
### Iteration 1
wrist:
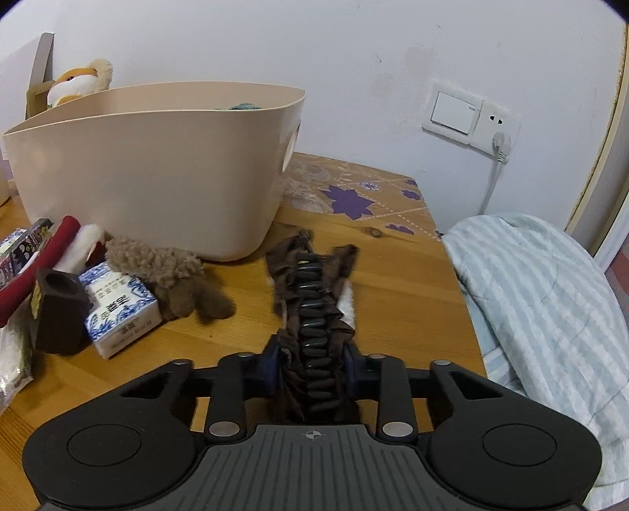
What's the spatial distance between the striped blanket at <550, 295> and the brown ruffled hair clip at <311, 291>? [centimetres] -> ~27.9 cm
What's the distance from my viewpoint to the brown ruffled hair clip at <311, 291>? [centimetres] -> ~14.0 cm
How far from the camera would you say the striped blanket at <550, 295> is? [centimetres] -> ~24.1 cm
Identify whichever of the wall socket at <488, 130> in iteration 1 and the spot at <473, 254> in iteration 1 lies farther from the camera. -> The wall socket at <488, 130> in iteration 1
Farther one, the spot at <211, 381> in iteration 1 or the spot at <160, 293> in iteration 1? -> The spot at <160, 293> in iteration 1

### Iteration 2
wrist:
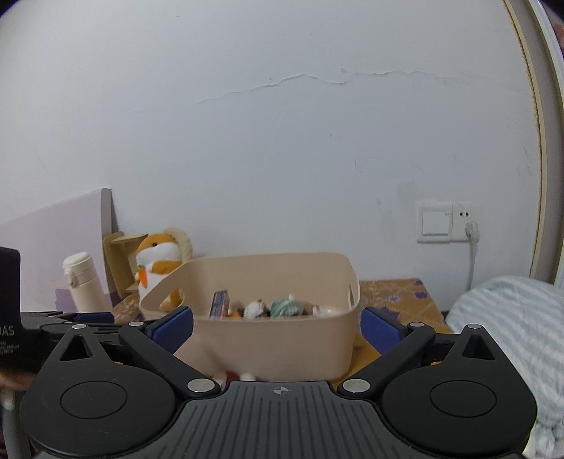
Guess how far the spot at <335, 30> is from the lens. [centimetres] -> ~41.7 cm

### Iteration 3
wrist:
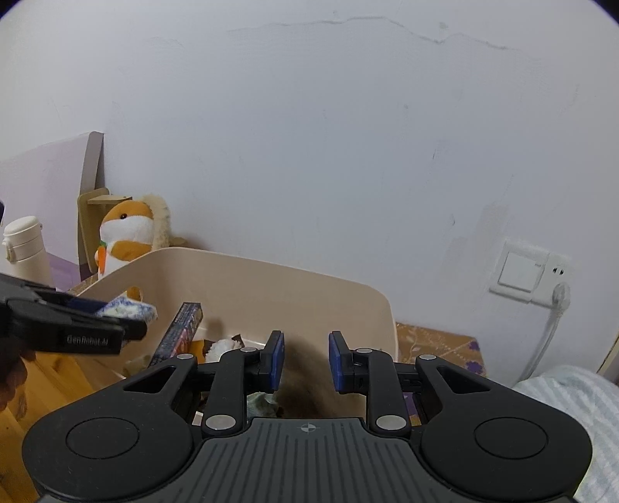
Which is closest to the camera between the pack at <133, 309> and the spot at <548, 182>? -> The pack at <133, 309>

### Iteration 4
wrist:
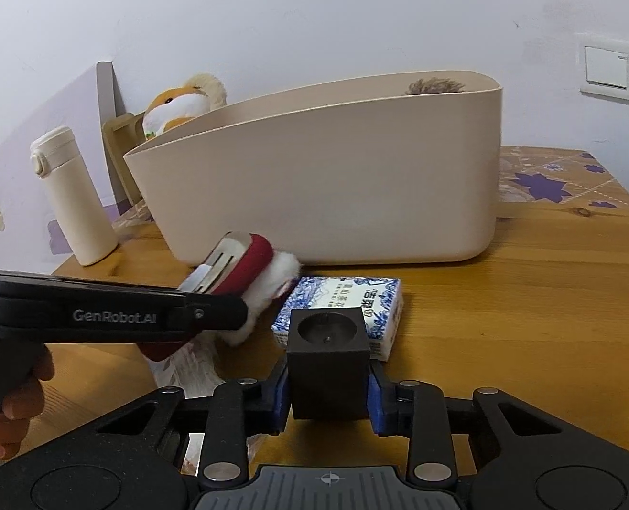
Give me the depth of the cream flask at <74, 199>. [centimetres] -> ~36.2 cm
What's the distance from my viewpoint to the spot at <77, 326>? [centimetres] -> ~10.0 cm
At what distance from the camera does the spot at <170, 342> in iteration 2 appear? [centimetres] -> ~10.2 cm
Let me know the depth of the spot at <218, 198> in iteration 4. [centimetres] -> ~24.2 cm
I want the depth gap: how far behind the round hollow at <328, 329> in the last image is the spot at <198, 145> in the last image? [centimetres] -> ~8.3 cm
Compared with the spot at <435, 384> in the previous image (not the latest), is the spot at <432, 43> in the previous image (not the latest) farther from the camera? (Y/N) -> Y
